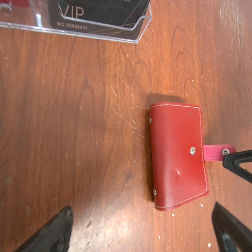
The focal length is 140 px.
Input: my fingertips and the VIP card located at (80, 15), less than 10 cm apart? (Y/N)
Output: N
